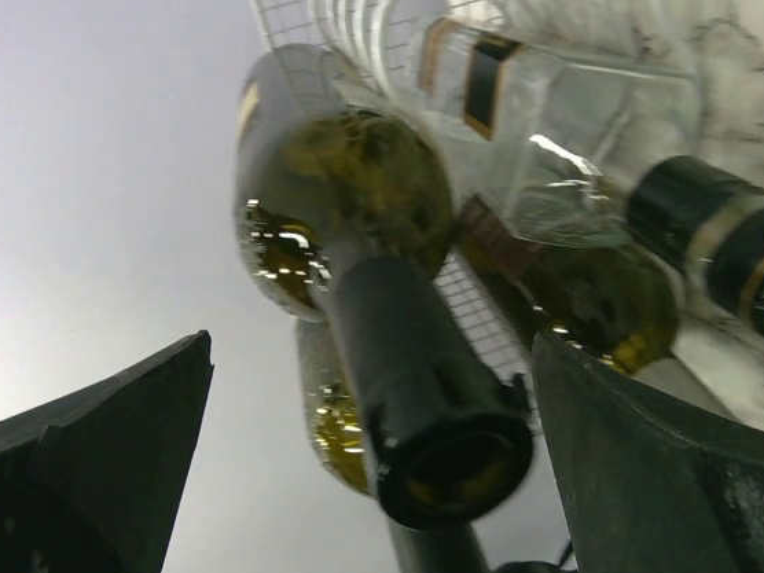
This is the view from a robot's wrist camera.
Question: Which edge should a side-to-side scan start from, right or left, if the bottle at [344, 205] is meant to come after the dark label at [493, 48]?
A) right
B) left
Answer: A

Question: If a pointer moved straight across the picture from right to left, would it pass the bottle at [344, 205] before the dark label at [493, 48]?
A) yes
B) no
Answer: B

